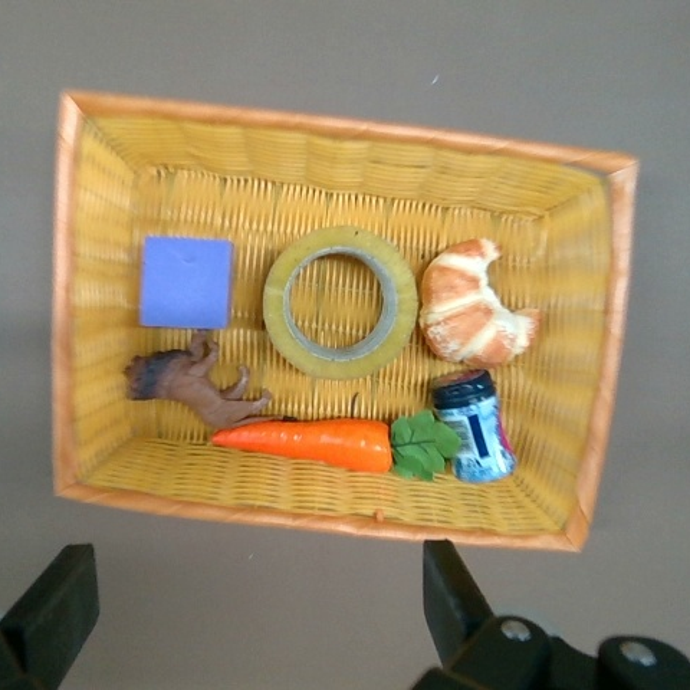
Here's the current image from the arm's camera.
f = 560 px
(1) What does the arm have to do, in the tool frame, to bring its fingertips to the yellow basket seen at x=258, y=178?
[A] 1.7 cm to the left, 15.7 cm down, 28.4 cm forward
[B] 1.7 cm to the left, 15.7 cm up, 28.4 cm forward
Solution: [B]
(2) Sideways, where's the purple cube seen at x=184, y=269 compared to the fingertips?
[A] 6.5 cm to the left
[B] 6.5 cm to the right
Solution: [A]
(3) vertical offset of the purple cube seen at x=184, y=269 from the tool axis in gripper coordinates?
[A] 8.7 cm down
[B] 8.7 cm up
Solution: [B]
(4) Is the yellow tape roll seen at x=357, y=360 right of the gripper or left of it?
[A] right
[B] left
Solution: [A]
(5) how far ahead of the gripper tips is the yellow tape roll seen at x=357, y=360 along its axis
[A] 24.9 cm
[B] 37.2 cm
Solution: [A]
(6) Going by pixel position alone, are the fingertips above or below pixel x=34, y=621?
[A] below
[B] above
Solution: [B]
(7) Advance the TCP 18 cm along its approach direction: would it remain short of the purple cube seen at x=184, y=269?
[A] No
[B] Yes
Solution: [B]
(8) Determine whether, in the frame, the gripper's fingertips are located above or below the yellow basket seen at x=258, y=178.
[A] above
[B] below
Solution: [B]
